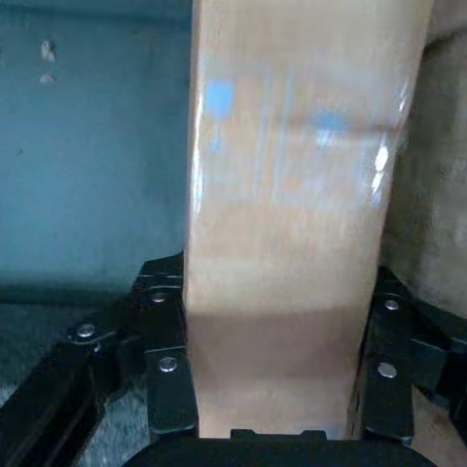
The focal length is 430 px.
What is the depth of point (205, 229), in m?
0.110
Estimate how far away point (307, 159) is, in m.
0.107
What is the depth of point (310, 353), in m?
0.120
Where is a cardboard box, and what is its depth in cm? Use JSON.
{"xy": [305, 65], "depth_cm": 10.1}
